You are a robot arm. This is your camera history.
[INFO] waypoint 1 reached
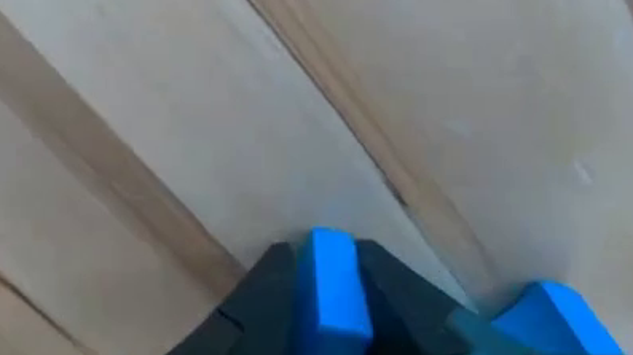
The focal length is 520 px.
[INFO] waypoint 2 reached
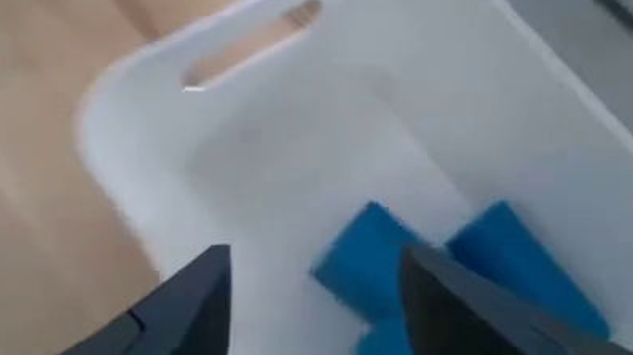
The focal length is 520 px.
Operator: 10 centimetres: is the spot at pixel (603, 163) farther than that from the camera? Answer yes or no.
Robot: Yes.
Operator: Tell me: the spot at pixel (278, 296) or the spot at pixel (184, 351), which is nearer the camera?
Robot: The spot at pixel (184, 351).
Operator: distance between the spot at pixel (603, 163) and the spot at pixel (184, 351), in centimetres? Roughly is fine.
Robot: 16 centimetres.
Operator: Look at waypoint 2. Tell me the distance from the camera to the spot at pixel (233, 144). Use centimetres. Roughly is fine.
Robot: 22 centimetres.
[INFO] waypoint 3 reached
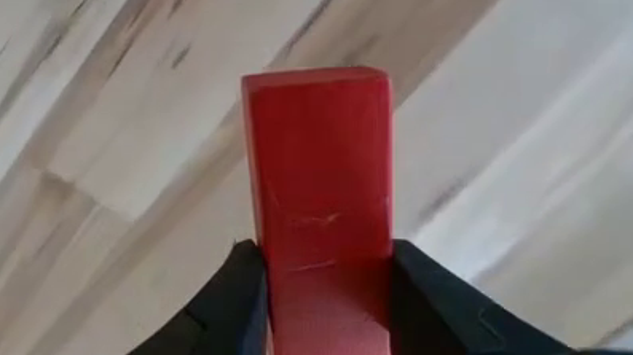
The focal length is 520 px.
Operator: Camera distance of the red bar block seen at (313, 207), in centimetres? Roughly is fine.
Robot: 9 centimetres.
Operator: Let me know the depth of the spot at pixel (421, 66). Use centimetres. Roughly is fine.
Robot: 17 centimetres.
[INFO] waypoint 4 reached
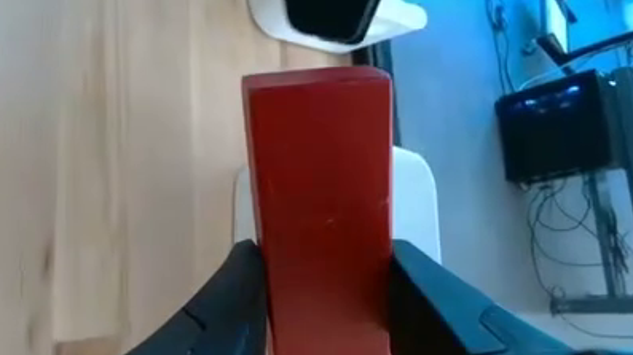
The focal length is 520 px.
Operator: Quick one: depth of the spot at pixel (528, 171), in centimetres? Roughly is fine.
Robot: 291 centimetres.
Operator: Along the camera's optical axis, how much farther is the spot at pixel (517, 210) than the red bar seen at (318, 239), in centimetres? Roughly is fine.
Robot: 289 centimetres.
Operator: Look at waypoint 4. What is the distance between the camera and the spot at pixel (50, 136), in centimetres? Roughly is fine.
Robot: 28 centimetres.
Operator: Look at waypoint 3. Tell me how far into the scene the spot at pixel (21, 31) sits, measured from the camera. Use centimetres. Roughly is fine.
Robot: 14 centimetres.
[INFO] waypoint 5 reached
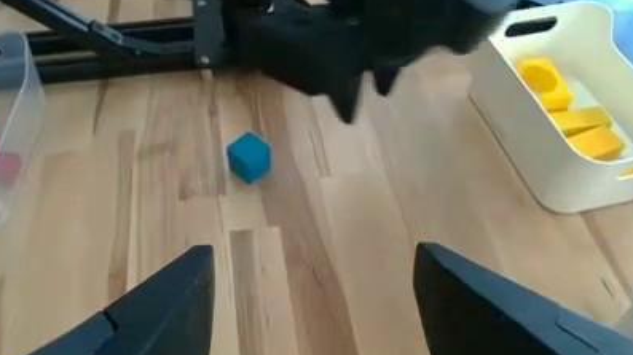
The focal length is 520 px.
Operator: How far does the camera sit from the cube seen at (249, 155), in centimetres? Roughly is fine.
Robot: 47 centimetres.
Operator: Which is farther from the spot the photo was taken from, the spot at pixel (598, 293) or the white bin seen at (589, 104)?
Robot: The white bin seen at (589, 104).
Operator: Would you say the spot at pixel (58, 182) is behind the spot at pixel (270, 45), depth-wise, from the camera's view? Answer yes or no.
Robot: Yes.
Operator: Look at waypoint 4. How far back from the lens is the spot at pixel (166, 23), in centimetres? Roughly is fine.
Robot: 36 centimetres.
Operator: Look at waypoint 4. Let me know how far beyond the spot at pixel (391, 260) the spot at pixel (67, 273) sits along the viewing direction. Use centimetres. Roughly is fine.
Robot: 18 centimetres.
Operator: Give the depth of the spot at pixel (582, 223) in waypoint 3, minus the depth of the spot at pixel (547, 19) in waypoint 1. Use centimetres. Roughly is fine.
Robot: 13 centimetres.
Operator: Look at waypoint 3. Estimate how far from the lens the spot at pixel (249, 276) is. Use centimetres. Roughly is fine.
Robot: 9 centimetres.
